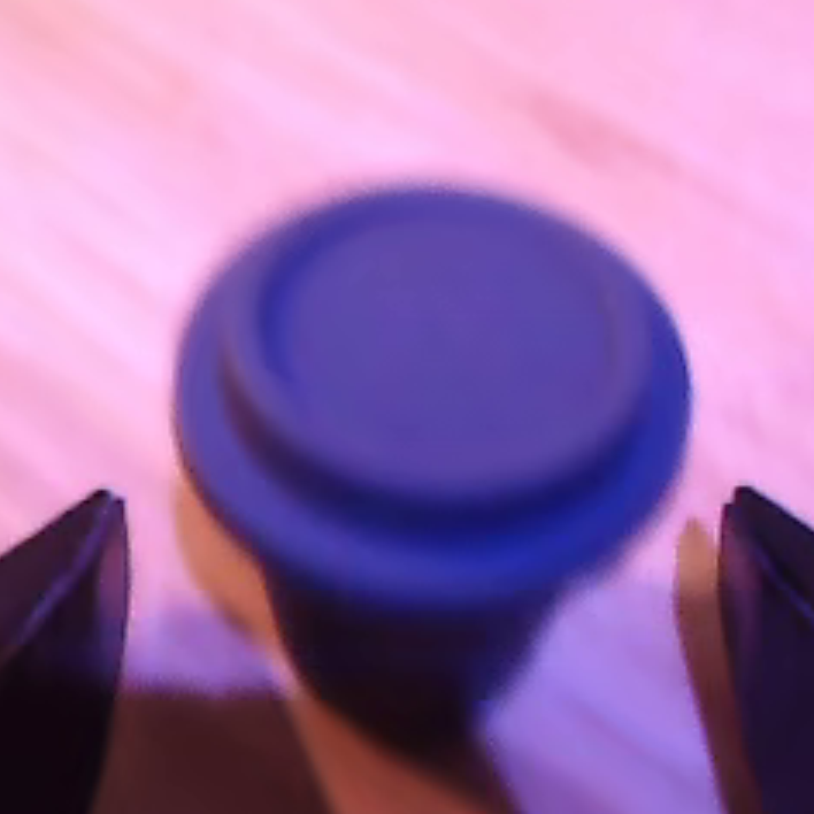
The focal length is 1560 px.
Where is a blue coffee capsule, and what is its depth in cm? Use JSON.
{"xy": [432, 391], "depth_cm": 10.4}
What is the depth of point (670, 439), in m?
0.106
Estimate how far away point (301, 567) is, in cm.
10.0
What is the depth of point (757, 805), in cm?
13.2
